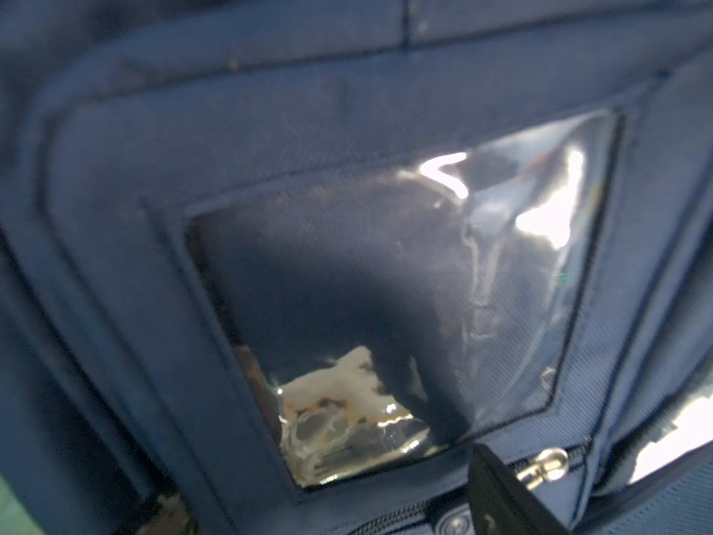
Operator: If the silver zipper slider at 548,468 slid steadily leftward across the picture while the zipper track at 404,515 stayed put, would their side-to-side gap shrink at first?
[1] yes
[2] no
Robot: 1
Operator: If this photo were flipped top to bottom, would the silver zipper slider at 548,468 appear to the right or left of the zipper track at 404,515?
[1] left
[2] right
Robot: 2
